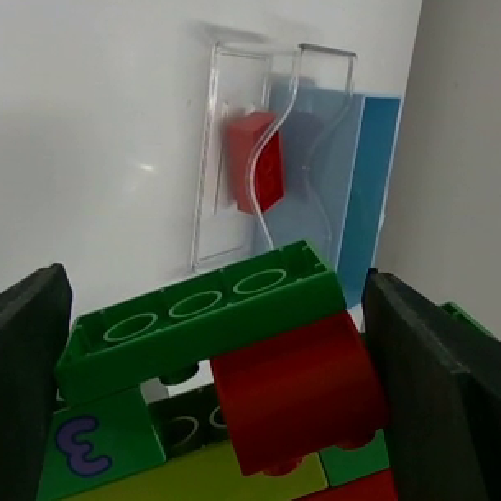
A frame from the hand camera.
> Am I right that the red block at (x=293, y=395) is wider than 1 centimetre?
Yes
